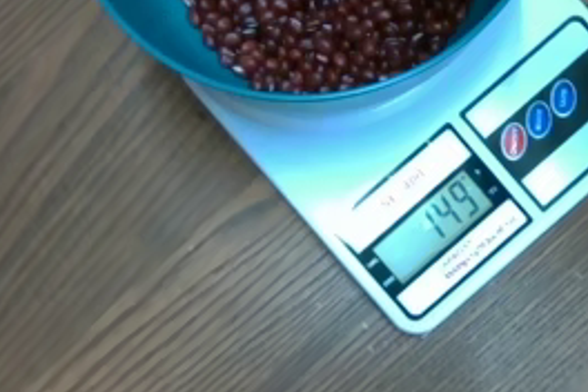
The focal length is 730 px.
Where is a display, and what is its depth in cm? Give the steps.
Pixel: (453, 210)
Endpoints: (388, 266), (479, 187)
Apparent size = √((479 − 388)² + (266 − 187)²) = 121 px
True size ≈ 5.2 cm
Depth = focal length × true size ÷ apparent size = 730 × 5.2 ÷ 121 = 31.4 cm
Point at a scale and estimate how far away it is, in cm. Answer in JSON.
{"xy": [428, 170], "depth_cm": 31.2}
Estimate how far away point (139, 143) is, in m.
0.341
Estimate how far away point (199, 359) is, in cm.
33.1
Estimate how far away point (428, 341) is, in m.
0.326
